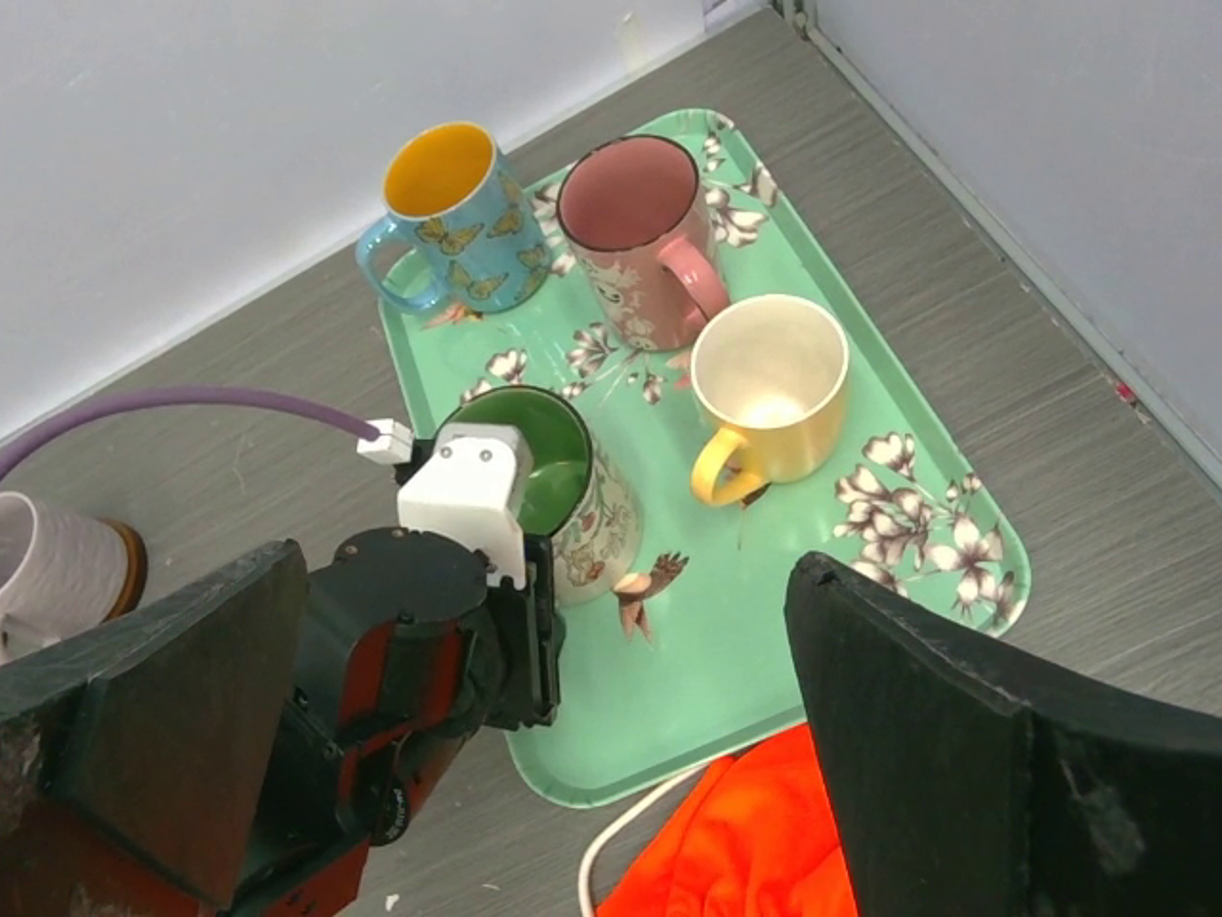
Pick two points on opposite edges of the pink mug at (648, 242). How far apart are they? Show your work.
Real span: about 7.9 cm
Edges: (586, 274), (707, 214)
Span in the image = sqrt((707 - 586)^2 + (274 - 214)^2) = 135 px
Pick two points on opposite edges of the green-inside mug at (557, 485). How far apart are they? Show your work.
Real span: about 13.5 cm
Edges: (497, 390), (616, 579)
Span in the image = sqrt((616 - 497)^2 + (579 - 390)^2) = 223 px
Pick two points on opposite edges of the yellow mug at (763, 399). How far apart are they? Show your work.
Real span: about 8.1 cm
Edges: (700, 400), (847, 398)
Span in the image = sqrt((847 - 700)^2 + (400 - 398)^2) = 147 px
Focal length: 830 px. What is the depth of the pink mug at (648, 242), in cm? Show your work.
Distance from the camera = focal length * real span / span in the image = 830 * 7.9 / 135 = 48.6 cm
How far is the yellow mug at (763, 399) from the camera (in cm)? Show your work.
Distance from the camera = focal length * real span / span in the image = 830 * 8.1 / 147 = 45.7 cm
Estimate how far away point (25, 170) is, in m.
0.607
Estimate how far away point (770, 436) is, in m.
0.425
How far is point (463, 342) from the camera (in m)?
0.634
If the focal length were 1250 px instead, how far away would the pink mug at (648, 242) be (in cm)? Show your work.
Distance from the camera = focal length * real span / span in the image = 1250 * 7.9 / 135 = 73.1 cm
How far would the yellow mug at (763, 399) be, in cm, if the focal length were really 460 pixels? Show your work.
Distance from the camera = focal length * real span / span in the image = 460 * 8.1 / 147 = 25.3 cm
